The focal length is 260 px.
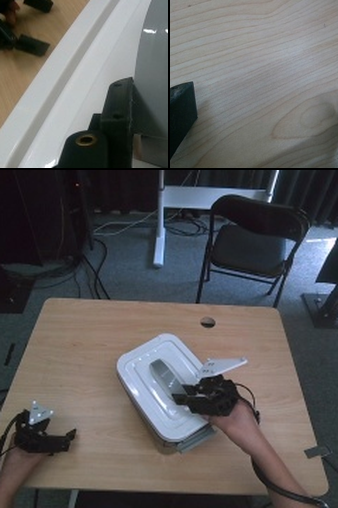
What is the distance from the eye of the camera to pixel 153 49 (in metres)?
0.108

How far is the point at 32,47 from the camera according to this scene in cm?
35.1

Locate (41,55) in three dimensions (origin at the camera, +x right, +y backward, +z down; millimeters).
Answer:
(-54, -361, -39)

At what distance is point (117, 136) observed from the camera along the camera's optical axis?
0.250 feet

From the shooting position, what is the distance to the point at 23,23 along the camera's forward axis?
1.431 ft

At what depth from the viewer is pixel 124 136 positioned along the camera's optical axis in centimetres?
7.6

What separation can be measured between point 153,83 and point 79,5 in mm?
342

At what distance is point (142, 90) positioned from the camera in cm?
11.0

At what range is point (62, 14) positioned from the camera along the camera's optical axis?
42.0 centimetres

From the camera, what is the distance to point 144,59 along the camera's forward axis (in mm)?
111

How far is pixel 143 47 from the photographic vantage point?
113 mm

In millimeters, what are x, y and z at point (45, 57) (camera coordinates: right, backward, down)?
(-50, -371, -36)

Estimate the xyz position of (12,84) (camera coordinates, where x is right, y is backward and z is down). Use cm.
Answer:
(-9.1, -36.1, 0.1)
